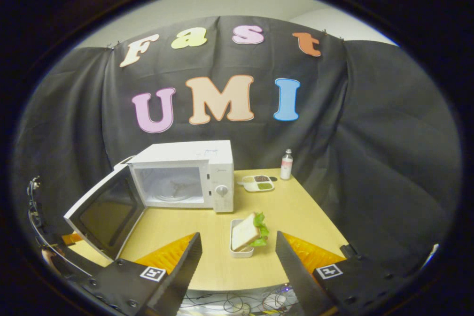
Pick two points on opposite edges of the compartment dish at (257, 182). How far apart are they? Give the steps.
Physical span: about 16.7 cm
Edges: (242, 184), (273, 182)
Apparent span = sqrt((273 - 242)^2 + (184 - 182)^2) = 31 px
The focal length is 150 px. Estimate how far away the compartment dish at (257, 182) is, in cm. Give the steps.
Depth = focal length * physical span / apparent span = 150 * 16.7 / 31 = 80.8 cm
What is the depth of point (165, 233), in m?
0.470
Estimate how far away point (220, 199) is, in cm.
54.6
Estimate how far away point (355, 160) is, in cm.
70.8
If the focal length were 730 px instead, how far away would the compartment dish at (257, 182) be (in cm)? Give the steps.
Depth = focal length * physical span / apparent span = 730 * 16.7 / 31 = 393.3 cm
